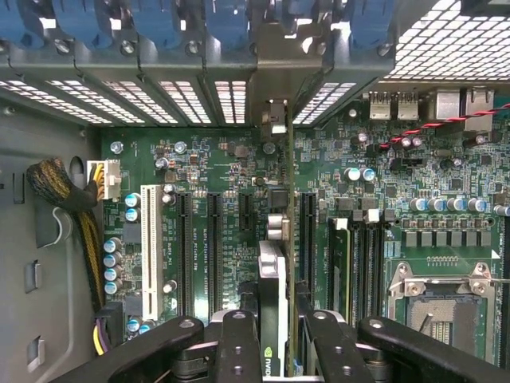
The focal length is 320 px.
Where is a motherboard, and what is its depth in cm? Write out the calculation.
Pixel: (399, 233)
Edge pixels: (103, 222), (504, 241)
Size in the image = √((504 - 103)² + (241 - 222)²) = 401 px
True size ≈ 27.5 cm
Distance = focal length · true size / size in the image = 320 · 27.5 / 401 = 21.9 cm
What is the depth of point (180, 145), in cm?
20.7
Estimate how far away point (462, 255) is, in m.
0.21
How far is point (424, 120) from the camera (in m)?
0.20
